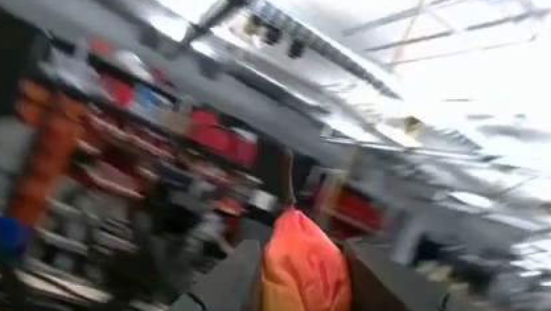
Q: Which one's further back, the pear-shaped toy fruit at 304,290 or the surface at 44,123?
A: I'd go with the surface at 44,123.
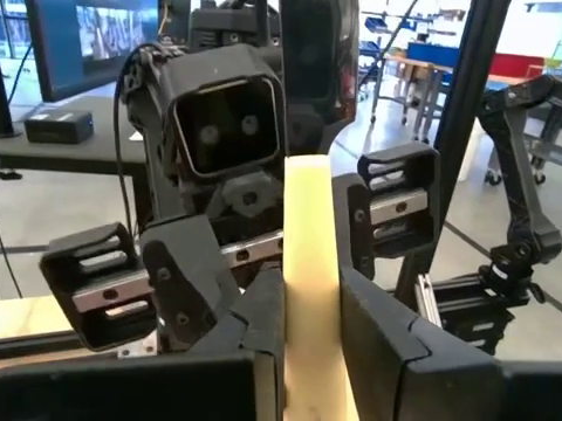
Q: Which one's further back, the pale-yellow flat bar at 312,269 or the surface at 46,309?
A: I'd go with the surface at 46,309.
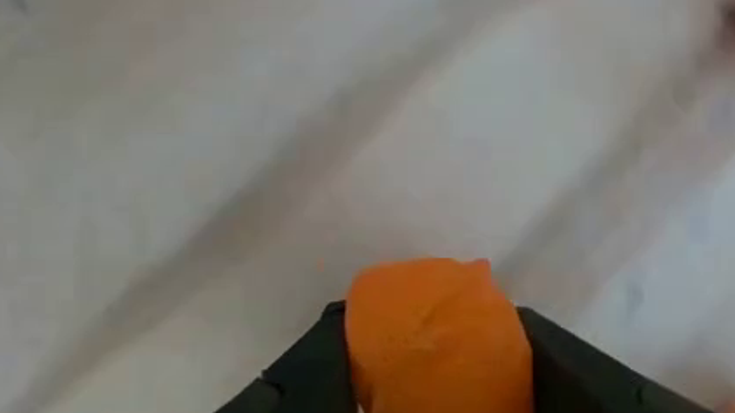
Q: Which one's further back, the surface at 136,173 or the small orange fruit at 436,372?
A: I'd go with the surface at 136,173.
